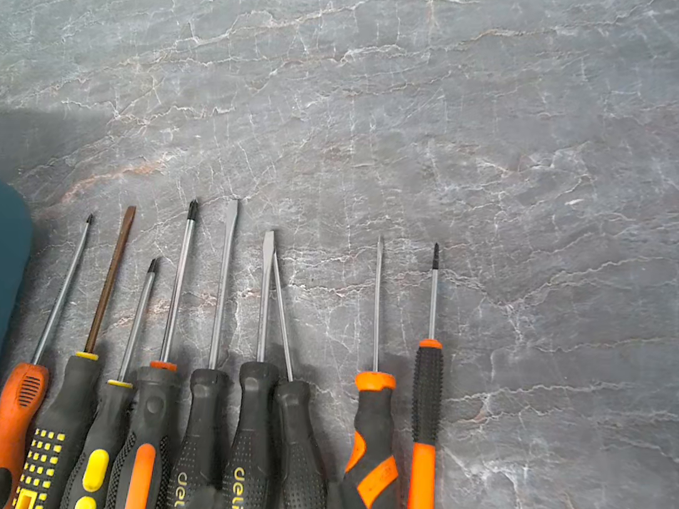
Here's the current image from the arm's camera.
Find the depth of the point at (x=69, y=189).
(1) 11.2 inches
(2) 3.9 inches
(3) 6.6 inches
1
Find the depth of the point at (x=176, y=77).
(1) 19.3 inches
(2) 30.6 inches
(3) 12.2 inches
3
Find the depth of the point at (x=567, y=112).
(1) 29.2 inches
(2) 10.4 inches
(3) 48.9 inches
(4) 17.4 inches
2
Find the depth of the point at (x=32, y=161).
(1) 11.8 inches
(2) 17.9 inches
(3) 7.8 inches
1
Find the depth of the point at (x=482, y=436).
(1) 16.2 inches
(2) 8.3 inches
2
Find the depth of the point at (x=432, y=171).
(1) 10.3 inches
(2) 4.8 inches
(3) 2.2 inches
1
